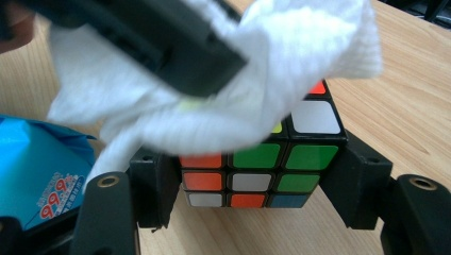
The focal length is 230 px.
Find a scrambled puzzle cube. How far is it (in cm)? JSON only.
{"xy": [265, 176], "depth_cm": 8.3}
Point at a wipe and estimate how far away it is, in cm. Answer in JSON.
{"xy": [305, 40], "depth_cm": 5.5}
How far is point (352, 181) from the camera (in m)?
0.069
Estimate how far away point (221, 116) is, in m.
0.070
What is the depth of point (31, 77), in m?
0.228
